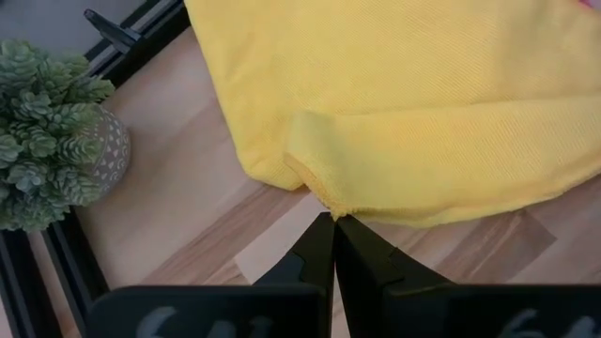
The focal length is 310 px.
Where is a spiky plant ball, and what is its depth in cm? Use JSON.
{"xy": [51, 95], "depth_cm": 20.7}
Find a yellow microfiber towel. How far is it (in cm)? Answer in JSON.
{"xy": [454, 84], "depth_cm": 21.9}
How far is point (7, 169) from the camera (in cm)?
18.5
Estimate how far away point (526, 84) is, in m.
0.214
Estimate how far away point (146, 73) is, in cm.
31.6
